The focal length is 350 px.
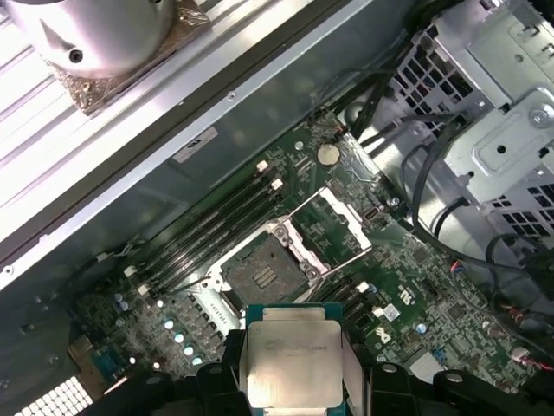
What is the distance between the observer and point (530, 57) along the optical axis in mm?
236

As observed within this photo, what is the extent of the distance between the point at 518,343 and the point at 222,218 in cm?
28.6

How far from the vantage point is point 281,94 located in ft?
0.734

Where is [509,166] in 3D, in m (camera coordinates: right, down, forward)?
(0.159, -0.031, 0.231)

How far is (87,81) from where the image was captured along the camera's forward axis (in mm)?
340

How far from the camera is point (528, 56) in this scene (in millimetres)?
236

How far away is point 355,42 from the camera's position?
0.239 m

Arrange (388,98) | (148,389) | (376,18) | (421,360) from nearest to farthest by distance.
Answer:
(148,389) → (376,18) → (421,360) → (388,98)

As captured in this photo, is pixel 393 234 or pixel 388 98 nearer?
pixel 393 234

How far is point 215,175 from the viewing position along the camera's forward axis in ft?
0.942

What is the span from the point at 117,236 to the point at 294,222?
148 millimetres

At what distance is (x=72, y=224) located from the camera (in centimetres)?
16.6

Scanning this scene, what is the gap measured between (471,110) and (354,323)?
193 millimetres

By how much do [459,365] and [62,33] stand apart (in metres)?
0.448

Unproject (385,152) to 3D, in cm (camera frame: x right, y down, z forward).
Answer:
(10.6, -5.7, 33.0)

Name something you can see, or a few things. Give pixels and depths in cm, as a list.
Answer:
- cpu (289, 367): 15.5 cm

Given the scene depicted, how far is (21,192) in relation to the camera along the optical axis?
338 mm

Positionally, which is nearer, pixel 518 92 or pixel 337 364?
pixel 337 364
